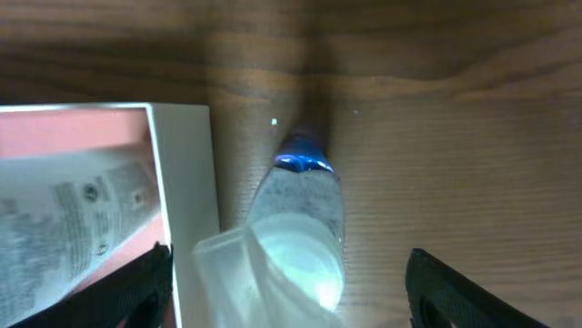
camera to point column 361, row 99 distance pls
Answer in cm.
Maybe 21.6 cm.
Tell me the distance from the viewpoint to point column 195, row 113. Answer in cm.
It's about 18.9 cm away.
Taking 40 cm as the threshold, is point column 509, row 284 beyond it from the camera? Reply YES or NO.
NO
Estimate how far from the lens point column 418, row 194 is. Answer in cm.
Roughly 22.7 cm from the viewpoint.
